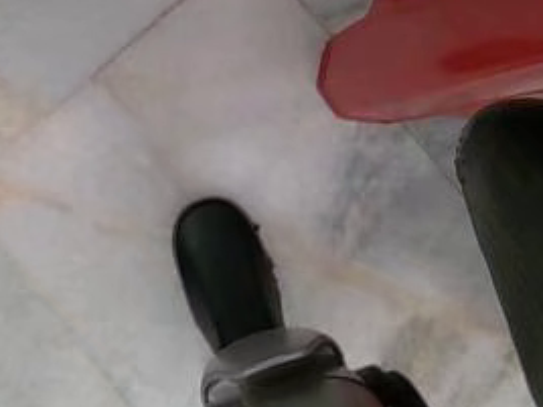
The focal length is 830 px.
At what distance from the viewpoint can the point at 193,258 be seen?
0.64m

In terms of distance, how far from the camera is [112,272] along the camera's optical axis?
662 mm

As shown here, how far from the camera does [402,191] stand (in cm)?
68.5

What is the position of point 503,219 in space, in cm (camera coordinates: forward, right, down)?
(10.0, 2.6, 0.2)

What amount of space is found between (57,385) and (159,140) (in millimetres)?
211

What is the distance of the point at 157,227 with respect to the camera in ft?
2.18

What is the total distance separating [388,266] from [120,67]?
0.26 m

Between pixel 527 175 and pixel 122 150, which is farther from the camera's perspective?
pixel 122 150

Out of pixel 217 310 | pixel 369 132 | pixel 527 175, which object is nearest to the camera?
pixel 527 175

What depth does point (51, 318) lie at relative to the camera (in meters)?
0.66

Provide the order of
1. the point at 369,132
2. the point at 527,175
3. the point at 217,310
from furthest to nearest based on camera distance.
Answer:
the point at 369,132 → the point at 217,310 → the point at 527,175

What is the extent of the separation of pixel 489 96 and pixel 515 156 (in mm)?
376

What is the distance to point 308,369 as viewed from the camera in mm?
429

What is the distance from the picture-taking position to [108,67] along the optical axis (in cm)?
64.6

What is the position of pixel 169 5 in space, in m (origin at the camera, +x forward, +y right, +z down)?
(0.647, -0.081, -0.158)

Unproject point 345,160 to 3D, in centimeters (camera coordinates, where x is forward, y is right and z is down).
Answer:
(67.7, 5.7, -3.5)

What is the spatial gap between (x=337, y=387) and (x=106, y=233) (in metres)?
0.32

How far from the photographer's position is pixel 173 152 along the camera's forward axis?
0.66 metres

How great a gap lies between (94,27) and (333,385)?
1.216ft

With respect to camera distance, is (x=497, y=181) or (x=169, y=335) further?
(x=169, y=335)

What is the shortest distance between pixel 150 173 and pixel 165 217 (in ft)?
0.12

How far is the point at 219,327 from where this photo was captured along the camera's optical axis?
614 mm
